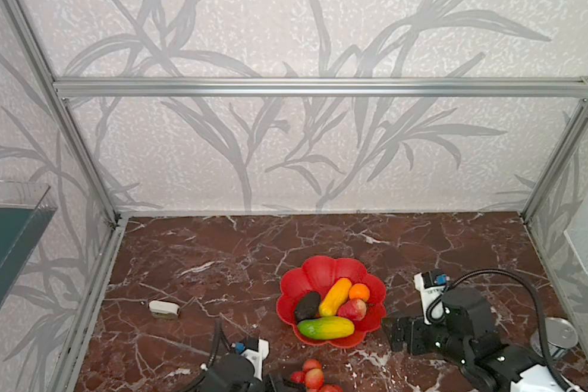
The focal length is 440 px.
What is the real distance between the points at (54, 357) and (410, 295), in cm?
85.0
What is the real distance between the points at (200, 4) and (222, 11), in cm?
4.4
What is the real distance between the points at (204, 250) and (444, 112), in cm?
69.4
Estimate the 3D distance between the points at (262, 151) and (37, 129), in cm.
50.4
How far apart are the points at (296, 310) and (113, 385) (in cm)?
41.9
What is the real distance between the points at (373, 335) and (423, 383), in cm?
14.7
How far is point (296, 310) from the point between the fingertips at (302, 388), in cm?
20.8
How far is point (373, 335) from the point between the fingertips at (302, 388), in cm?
25.1
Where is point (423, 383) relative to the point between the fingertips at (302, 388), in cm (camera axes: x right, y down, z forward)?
25.6, 2.5, 11.1
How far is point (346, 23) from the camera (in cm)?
88.8
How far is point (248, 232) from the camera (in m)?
1.201
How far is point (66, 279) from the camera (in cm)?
105.9
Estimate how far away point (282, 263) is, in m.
1.129
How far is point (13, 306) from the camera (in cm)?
87.1
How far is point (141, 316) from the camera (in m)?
1.035
